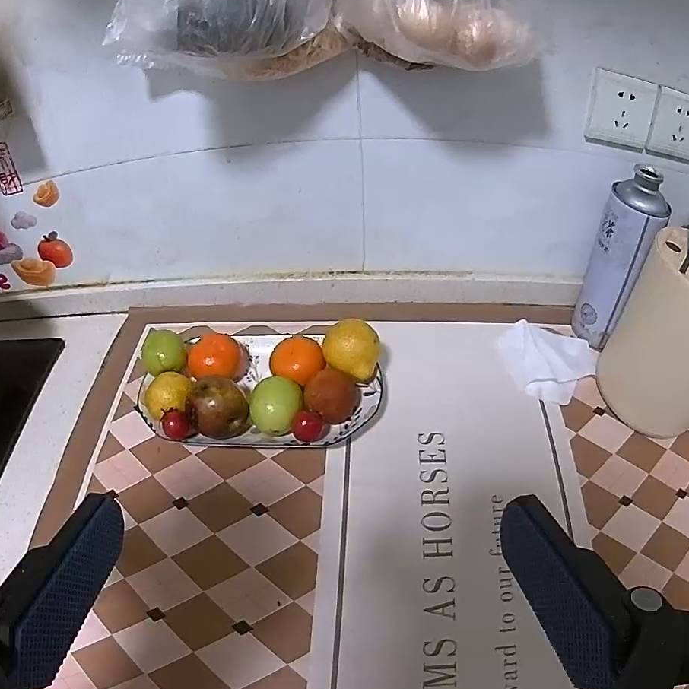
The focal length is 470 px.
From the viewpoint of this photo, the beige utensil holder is 36.5 cm away.
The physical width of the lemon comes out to 6.2 cm.
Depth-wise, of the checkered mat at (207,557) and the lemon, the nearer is the checkered mat.
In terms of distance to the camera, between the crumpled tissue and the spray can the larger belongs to the crumpled tissue.
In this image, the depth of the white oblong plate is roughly 48.1 cm.
